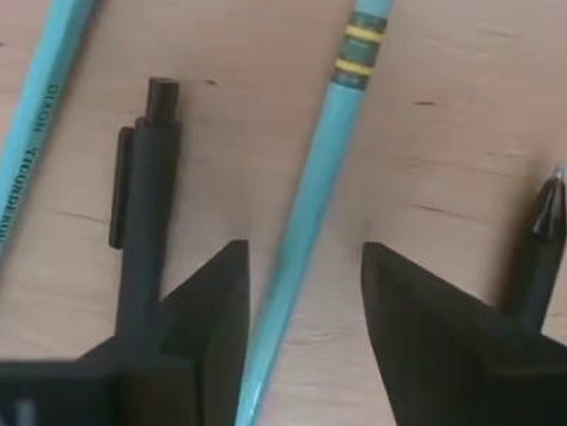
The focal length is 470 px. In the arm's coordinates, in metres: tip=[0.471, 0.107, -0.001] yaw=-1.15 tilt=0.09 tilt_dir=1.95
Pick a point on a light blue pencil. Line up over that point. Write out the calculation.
Light blue pencil: at (9, 182)
Going straight down, the gripper lands at: (314, 261)
Error right in the image ~ -0.068 m
Error up in the image ~ 0.019 m
Image right, in the arm's axes = (cos(yaw), sin(yaw)) = (cos(-1.15), sin(-1.15)) = (0.408, -0.913)
Image up, in the arm's axes = (-sin(yaw), cos(yaw)) = (0.913, 0.408)
Move = error right * image right + error up * image up = -0.068 * (0.408, -0.913) + 0.019 * (0.913, 0.408) = (-0.010, 0.070) m
New position = tip + move = (0.471, 0.107) + (-0.010, 0.070) = (0.461, 0.177) m
Distance to move = sqrt((-0.010)**2 + 0.070**2) = 0.071 m
Lined up already (within 0.02 m)? 0.071 >= 0.02, so no
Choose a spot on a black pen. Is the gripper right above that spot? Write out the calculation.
Black pen: at (149, 140)
Going straight down, the gripper lands at: (314, 261)
Error right in the image ~ -0.035 m
Error up in the image ~ 0.029 m
Image right, in the arm's axes = (cos(yaw), sin(yaw)) = (cos(-1.15), sin(-1.15)) = (0.408, -0.913)
Image up, in the arm's axes = (-sin(yaw), cos(yaw)) = (0.913, 0.408)
Move = error right * image right + error up * image up = -0.035 * (0.408, -0.913) + 0.029 * (0.913, 0.408) = (0.012, 0.044) m
New position = tip + move = (0.471, 0.107) + (0.012, 0.044) = (0.483, 0.151) m
Distance to move = sqrt(0.012**2 + 0.044**2) = 0.046 m
Lined up (within 0.02 m)? 0.046 >= 0.02, so no
